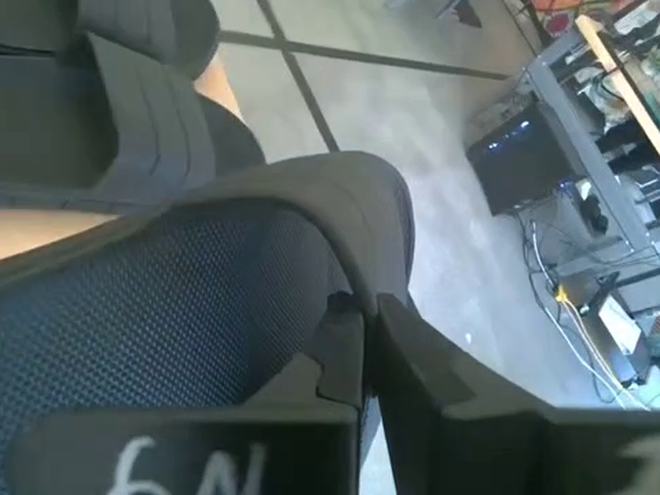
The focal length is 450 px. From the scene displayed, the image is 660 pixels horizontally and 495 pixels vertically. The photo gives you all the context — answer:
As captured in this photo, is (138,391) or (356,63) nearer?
(138,391)

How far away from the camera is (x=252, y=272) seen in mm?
135

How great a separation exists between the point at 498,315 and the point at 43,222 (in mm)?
2273

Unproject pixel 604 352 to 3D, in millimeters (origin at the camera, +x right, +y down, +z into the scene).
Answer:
(1617, 621, 2664)

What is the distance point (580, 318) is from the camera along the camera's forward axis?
2678mm

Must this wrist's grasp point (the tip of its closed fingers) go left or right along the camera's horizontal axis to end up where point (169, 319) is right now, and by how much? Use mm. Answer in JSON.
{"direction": "left", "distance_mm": 51}

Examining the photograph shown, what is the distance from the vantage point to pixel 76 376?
0.350ft

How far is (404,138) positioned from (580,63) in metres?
1.17

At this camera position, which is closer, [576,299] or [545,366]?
[545,366]

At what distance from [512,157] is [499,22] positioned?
7.362 ft

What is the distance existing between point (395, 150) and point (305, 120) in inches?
21.30

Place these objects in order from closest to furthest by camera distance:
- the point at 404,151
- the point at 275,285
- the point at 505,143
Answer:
the point at 275,285 < the point at 404,151 < the point at 505,143

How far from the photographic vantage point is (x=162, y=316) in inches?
4.72

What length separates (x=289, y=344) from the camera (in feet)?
0.46

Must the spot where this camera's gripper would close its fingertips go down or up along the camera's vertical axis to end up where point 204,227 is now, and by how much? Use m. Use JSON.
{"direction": "up", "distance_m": 0.024}

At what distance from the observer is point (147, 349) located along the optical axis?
11.7 centimetres

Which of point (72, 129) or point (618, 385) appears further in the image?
point (618, 385)

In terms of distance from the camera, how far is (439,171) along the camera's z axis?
2.43 metres

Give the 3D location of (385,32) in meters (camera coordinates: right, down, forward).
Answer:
(0.334, -1.296, 2.667)

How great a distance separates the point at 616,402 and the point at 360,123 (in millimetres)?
2168

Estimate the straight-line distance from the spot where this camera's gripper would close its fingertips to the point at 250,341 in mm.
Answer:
40

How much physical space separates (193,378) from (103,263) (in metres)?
0.04

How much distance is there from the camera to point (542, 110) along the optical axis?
2359 mm

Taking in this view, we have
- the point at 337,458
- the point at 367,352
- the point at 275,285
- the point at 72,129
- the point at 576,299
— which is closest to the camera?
the point at 337,458

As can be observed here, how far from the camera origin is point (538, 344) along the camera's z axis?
7.749 ft

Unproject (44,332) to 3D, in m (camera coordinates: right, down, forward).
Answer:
(-0.069, 0.020, 0.104)

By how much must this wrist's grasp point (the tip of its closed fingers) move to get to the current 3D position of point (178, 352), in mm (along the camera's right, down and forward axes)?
(-48, 11, 11)
